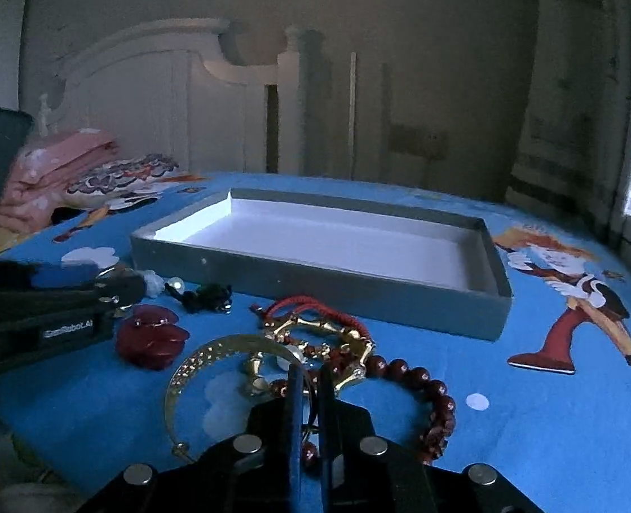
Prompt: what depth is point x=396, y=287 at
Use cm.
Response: Estimated at 20.6 cm.

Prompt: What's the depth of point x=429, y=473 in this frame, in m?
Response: 0.067 m or so.

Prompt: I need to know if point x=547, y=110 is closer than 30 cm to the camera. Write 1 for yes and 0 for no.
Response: 0

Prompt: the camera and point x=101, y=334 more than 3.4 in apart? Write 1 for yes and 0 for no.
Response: 1

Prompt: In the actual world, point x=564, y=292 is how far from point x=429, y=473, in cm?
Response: Close to 28.9 cm.

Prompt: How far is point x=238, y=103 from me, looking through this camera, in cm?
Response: Its depth is about 108.0 cm.

